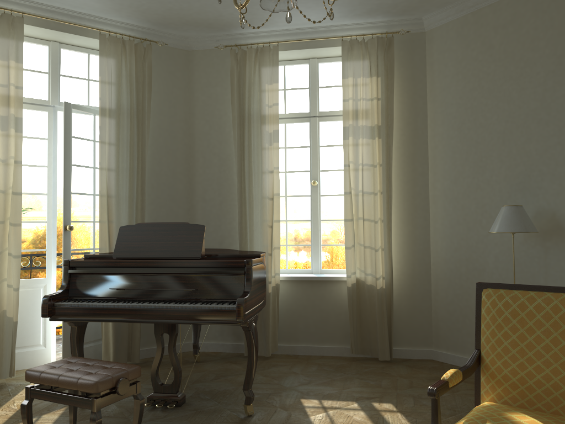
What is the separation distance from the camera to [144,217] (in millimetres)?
5148

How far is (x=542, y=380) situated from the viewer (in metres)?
2.18

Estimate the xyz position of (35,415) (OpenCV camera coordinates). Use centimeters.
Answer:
(-185, 152, 367)

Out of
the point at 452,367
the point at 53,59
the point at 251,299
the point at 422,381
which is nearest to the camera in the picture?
the point at 251,299

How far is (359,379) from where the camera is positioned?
448cm

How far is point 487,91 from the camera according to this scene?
4667 millimetres

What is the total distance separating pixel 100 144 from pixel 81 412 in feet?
8.37

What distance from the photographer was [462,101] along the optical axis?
4894 mm

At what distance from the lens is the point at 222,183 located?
5621 mm

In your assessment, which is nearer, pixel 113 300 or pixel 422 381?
pixel 113 300

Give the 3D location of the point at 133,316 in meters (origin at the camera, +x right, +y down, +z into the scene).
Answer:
(-1.05, 0.74, 3.45)

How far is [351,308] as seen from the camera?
5106 mm

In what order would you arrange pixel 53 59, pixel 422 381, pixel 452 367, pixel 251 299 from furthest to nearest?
pixel 53 59
pixel 452 367
pixel 422 381
pixel 251 299

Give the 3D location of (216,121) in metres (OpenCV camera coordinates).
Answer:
(-0.77, -1.05, 5.66)

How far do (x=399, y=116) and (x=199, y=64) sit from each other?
238 cm

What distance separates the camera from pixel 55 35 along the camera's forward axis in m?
5.04

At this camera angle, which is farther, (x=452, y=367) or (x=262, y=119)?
(x=262, y=119)

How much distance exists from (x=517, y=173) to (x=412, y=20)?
2004 millimetres

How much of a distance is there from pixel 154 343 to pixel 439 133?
12.5 ft

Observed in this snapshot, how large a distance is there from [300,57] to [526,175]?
283 cm

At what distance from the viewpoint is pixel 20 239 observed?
14.8ft

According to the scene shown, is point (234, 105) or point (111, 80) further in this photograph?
point (234, 105)

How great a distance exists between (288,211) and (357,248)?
1006 millimetres
